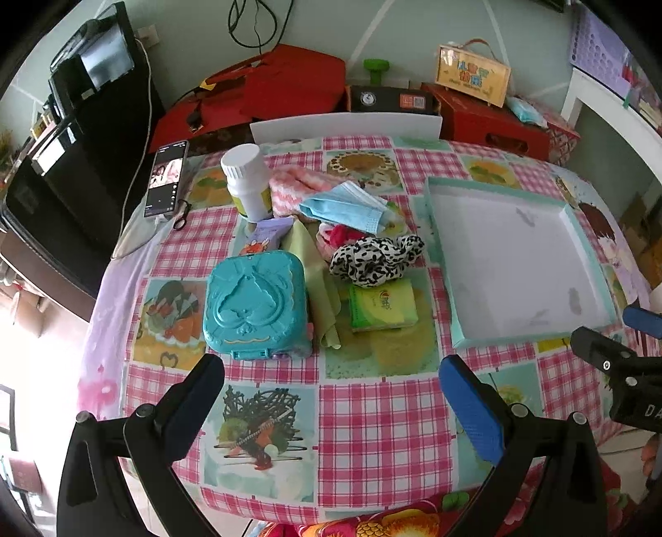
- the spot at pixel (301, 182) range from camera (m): 0.31
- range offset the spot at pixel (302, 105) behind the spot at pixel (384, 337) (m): 0.17
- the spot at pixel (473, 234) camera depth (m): 0.29
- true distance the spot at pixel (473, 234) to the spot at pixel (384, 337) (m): 0.19
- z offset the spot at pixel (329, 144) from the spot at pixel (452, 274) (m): 0.14
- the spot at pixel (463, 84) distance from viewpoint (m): 0.45
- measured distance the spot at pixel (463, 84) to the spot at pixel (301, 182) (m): 0.58
